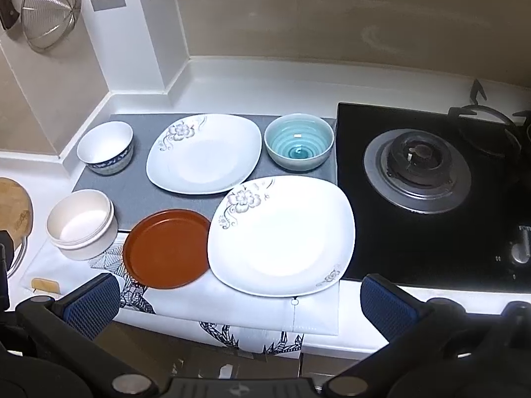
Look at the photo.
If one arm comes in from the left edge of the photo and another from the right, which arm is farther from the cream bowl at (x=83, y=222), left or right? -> right
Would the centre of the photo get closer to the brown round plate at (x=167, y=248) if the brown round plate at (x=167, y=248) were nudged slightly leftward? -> no
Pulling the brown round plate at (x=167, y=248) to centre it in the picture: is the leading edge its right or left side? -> right
